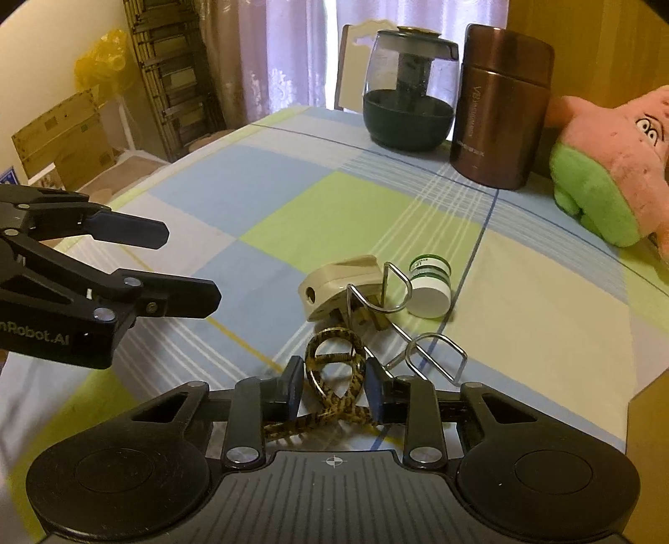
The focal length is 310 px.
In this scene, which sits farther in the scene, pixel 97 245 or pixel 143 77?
pixel 143 77

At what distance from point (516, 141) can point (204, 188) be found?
1.155 ft

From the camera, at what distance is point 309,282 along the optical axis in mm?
171

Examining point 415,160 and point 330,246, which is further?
point 415,160

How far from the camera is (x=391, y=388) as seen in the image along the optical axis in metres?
0.097

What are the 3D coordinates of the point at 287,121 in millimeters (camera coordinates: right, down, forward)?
(-73, -269, 449)

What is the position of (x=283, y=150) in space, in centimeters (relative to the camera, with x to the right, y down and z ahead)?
(-6.3, -17.5, 36.8)

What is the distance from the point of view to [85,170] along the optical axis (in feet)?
3.099

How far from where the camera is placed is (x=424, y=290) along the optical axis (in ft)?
0.612

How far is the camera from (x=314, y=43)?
1.116 meters

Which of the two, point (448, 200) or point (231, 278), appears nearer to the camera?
point (231, 278)

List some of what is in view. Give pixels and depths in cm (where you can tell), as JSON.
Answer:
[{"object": "leopard-patterned hair clip", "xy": [335, 332], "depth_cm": 14.7}, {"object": "bent wire holder", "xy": [435, 355]}, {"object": "checked tablecloth", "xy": [293, 196], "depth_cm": 29.4}, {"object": "beige plug", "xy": [335, 284], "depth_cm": 16.1}]

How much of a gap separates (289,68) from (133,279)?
1626 mm

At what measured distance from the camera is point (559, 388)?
15.7 cm

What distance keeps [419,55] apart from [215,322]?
36.1 cm

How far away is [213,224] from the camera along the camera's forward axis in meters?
0.265

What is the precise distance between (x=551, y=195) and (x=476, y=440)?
38.8 cm

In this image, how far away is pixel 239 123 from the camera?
172.6cm
